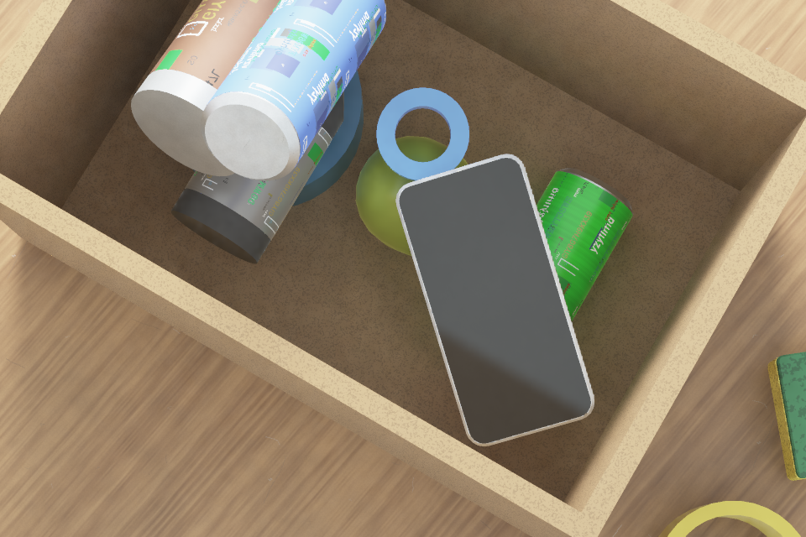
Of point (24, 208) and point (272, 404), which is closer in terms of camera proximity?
point (24, 208)

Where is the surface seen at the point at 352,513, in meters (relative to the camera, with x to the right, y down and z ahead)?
(-0.031, 0.148, 1.218)

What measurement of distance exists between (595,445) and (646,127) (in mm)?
195

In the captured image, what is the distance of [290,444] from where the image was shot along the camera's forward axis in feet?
4.016

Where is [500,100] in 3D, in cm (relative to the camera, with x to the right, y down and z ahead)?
(6.1, -10.4, 125.2)

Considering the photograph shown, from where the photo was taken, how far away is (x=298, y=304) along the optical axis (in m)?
1.234

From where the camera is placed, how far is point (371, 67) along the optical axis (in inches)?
49.44

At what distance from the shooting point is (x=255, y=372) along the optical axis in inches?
47.14

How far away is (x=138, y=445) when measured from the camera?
1.224m

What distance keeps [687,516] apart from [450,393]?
161 millimetres

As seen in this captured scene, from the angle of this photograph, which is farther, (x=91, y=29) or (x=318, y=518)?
(x=318, y=518)

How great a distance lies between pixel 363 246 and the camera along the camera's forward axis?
123.9cm

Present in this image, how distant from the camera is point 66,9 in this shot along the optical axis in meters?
1.039

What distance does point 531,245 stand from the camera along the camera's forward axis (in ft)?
3.738

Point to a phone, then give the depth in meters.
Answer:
(495, 300), 1.144 meters

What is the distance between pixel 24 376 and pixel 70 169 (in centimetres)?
12.9

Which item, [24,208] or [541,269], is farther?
[541,269]

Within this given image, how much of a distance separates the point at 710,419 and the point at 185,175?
354mm
